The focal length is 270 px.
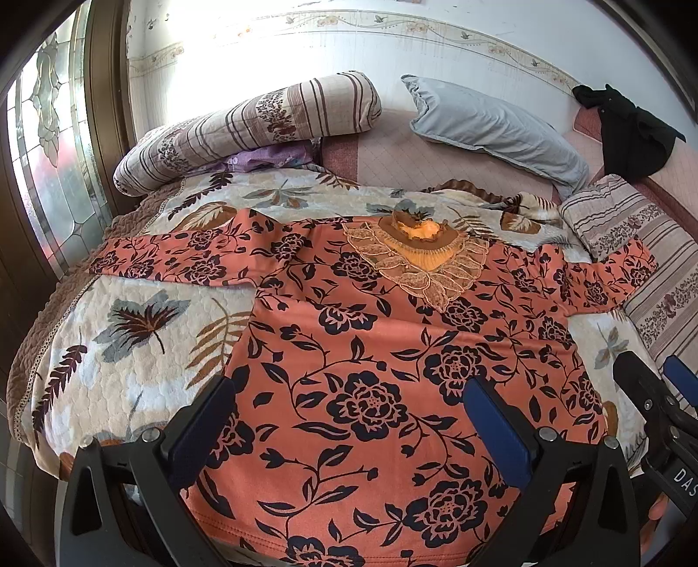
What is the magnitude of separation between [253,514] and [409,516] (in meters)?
0.134

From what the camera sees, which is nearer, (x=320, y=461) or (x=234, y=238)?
(x=320, y=461)

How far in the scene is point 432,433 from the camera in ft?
0.732

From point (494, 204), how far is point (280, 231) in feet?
1.793

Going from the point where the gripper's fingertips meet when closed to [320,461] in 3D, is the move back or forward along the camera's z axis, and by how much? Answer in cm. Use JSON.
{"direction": "forward", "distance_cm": 7.1}

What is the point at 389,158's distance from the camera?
622 mm

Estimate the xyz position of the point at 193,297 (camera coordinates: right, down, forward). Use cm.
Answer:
(-21.8, -0.3, 33.4)

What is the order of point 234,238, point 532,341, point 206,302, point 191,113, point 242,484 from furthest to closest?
point 191,113 > point 234,238 > point 206,302 > point 532,341 > point 242,484

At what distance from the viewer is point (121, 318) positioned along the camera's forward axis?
0.284 metres

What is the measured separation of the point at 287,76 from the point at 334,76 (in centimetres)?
41.4

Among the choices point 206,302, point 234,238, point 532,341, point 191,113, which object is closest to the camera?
point 532,341

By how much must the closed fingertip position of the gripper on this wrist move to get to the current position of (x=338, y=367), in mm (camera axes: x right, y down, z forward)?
(-10, 35, 138)

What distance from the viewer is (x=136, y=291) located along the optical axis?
0.331 metres

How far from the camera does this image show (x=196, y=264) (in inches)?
14.83

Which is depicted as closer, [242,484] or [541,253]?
[242,484]

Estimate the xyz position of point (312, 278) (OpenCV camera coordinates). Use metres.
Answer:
(-0.051, -0.029, 0.378)

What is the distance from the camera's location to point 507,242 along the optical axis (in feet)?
1.678

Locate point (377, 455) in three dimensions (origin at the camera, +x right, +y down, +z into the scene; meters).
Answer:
(0.026, 0.138, 0.208)

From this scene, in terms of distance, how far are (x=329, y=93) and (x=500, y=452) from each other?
59.9 centimetres

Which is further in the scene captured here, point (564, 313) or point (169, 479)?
point (564, 313)

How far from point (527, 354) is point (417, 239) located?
10.57 inches

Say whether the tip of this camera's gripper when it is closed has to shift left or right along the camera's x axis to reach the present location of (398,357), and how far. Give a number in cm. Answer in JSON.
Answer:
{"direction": "right", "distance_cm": 5.3}

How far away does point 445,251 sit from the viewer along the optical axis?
0.446 m

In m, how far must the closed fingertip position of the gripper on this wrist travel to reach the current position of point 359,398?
0.133

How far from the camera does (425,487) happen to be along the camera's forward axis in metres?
0.187

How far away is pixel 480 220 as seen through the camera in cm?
56.8
